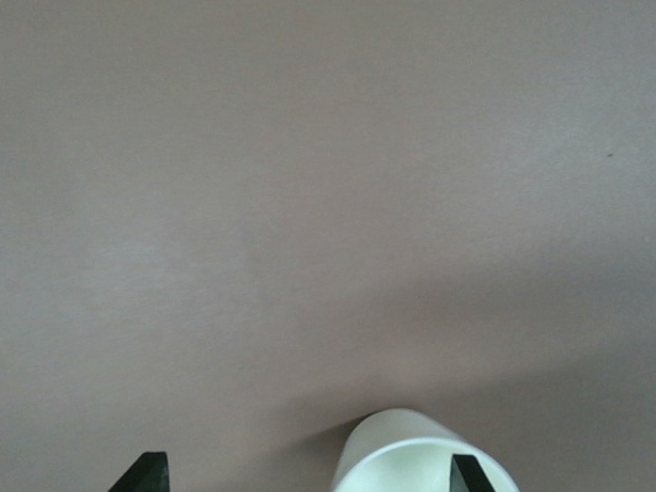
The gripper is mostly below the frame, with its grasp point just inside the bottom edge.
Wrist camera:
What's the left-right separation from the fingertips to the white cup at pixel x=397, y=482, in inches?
right 1.6 inches

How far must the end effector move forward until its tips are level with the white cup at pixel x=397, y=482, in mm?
around 89 millimeters

